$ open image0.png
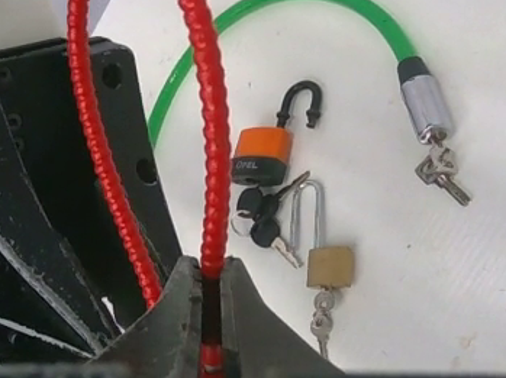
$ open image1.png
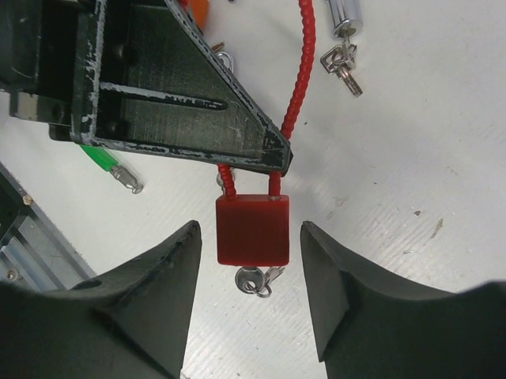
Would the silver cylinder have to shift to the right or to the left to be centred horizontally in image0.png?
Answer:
left
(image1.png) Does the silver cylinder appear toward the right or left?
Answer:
right
